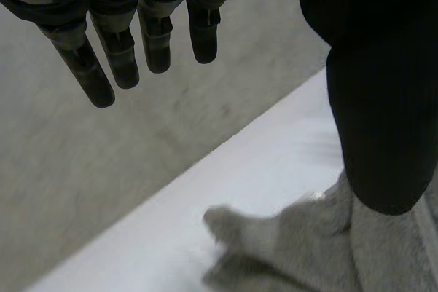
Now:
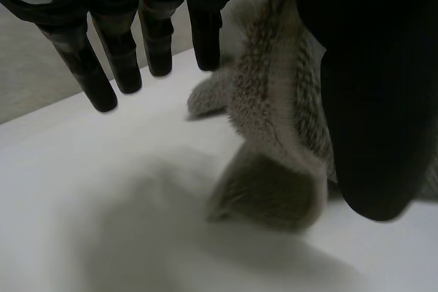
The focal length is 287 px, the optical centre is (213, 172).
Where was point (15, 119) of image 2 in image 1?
[129, 214]
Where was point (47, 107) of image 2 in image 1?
[149, 199]
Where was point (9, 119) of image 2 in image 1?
[125, 213]
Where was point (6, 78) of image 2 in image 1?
[120, 184]
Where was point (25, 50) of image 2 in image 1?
[131, 161]
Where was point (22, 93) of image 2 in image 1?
[132, 192]
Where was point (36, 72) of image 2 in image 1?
[139, 174]
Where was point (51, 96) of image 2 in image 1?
[150, 189]
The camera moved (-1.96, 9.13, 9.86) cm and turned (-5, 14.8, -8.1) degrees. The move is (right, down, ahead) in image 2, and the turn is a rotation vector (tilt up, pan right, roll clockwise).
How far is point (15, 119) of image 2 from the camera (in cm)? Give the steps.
In image 1: (129, 214)
Lens distortion: small
With the camera's turn undone = (129, 214) rotated by (5, -14.8, 8.1) degrees = (37, 173)
Shift in y = 173 − 119 = 54 px
Pixels from centre = 173 − 172 = 1 px
Depth = (focal length × move down − pixels from centre × move ahead) ÷ shift = (287 × 9.13 − 1 × 9.86) ÷ 54 = (2620.31 − 9.86) ÷ 54 = 2610.45 ÷ 54 = 48.3 cm
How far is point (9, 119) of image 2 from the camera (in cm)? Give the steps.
In image 1: (125, 213)
Lens distortion: small
With the camera's turn undone = (125, 213) rotated by (5, -14.8, 8.1) degrees = (32, 171)
Shift in y = 171 − 119 = 52 px
Pixels from centre = 171 − 172 = -1 px
Depth = (focal length × move down − pixels from centre × move ahead) ÷ shift = (287 × 9.13 − (-1) × 9.86) ÷ 52 = (2620.31 − (-9.86)) ÷ 52 = 2630.17 ÷ 52 = 50.6 cm
